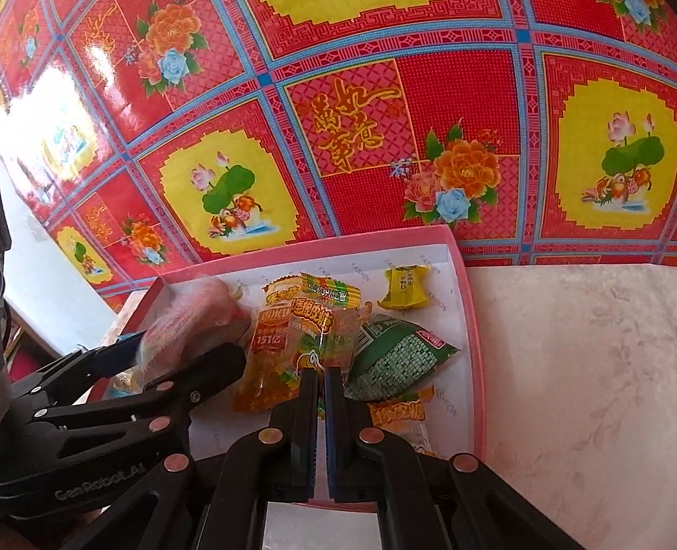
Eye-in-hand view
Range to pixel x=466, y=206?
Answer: 0.180 m
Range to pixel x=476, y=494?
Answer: 0.050 m
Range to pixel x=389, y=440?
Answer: 0.073 m
